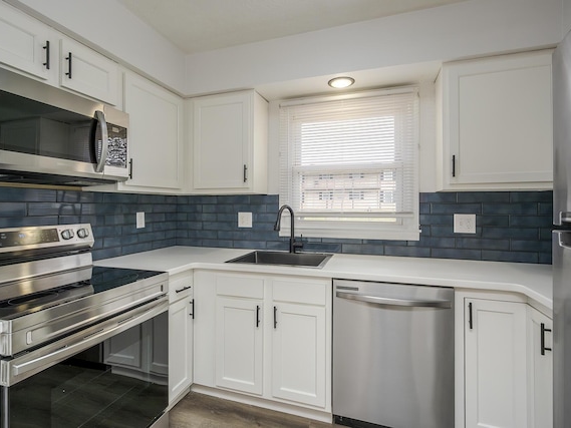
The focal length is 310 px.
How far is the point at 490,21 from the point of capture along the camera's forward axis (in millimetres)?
1716

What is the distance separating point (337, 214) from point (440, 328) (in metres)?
1.06

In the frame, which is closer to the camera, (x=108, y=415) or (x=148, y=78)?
(x=108, y=415)

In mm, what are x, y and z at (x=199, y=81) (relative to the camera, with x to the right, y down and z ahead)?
(-653, -1001, 2303)

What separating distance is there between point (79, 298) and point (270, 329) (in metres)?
1.02

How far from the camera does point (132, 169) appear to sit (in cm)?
190

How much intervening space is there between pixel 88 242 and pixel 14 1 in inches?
46.6

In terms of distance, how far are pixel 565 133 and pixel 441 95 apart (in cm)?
122

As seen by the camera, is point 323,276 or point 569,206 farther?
point 323,276

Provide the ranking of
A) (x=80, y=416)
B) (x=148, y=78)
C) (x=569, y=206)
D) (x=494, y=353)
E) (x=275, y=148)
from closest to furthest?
(x=569, y=206) < (x=80, y=416) < (x=494, y=353) < (x=148, y=78) < (x=275, y=148)

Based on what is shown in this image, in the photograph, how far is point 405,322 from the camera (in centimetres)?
160

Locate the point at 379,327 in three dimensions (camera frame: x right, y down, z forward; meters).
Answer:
(0.51, 0.61, 1.64)

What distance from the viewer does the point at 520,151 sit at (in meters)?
1.71

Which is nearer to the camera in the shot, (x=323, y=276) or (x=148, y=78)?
(x=323, y=276)

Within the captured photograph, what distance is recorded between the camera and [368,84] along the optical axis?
7.14ft

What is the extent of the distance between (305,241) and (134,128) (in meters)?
1.44

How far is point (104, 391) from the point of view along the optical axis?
4.35 ft

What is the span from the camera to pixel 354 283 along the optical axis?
1691 millimetres

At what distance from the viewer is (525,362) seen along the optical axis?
1.44m

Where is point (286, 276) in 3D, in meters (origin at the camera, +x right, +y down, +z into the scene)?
(0.01, 0.37, 1.80)

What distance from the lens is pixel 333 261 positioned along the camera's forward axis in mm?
2026

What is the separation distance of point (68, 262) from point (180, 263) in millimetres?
590

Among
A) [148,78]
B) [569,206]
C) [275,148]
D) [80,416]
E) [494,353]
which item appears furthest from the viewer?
[275,148]
